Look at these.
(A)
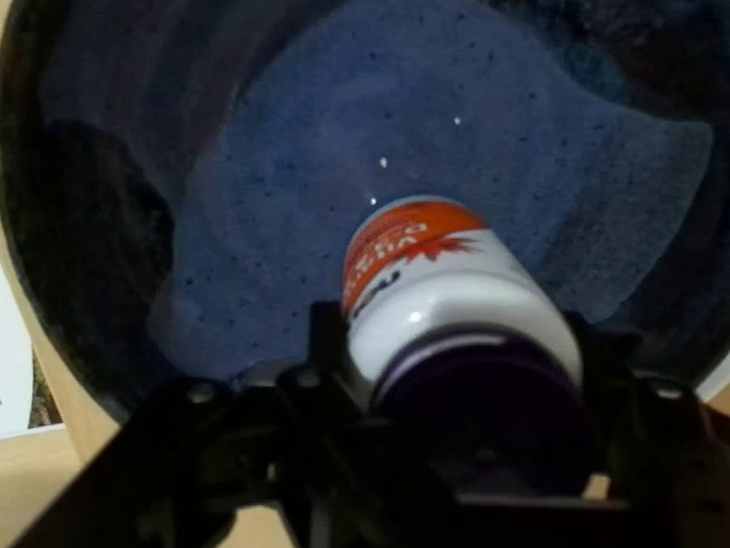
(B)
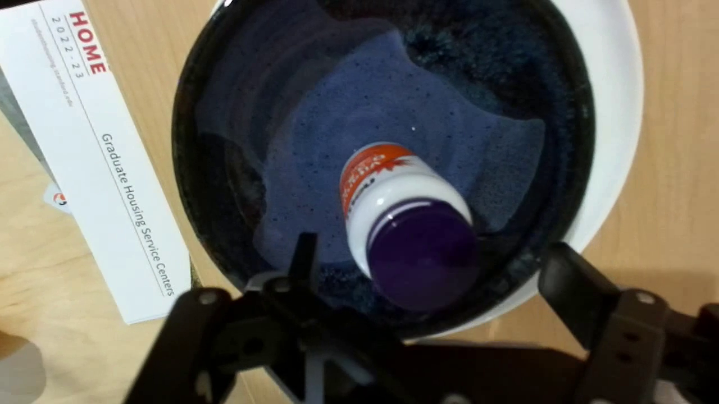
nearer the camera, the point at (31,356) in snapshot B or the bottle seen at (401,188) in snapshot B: The bottle seen at (401,188) in snapshot B.
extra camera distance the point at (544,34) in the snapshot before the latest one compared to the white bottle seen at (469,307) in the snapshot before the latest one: 0.072 m.
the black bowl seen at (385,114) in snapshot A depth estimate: 0.209 m.
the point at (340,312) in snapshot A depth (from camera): 0.157 m.
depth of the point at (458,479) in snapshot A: 0.123 m.
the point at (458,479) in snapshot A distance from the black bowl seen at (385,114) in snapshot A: 0.121 m.
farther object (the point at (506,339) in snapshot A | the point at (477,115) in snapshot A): The point at (477,115) in snapshot A.
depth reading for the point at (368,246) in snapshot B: 0.152 m.
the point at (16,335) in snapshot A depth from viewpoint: 0.269 m.
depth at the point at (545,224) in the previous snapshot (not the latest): 0.222 m.
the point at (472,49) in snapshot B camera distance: 0.212 m.
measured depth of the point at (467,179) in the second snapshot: 0.237 m.
